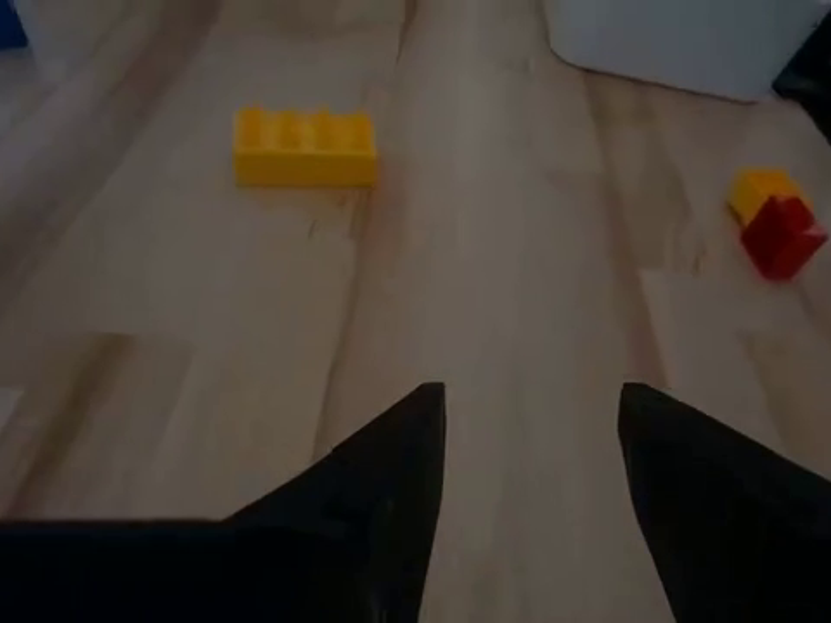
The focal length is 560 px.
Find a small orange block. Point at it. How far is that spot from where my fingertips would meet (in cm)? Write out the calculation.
Where the fingertips would meet: at (540, 414), depth ~ 11.0 cm
Small orange block: at (298, 147), depth ~ 25.7 cm
Ahead = object depth - fingertip depth = 25.7 - 11.0 = 14.7 cm
Right of the fingertips ~ -9.8 cm
Down from the fingertips ~ -9.7 cm
Total distance = sqrt(ahead**2 + right**2 + down**2) = sqrt(14.7**2 + (-9.8)**2 + (-9.7)**2) = 20.2 cm
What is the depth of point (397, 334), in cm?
22.6
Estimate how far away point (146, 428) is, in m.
0.181
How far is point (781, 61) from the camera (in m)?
0.413
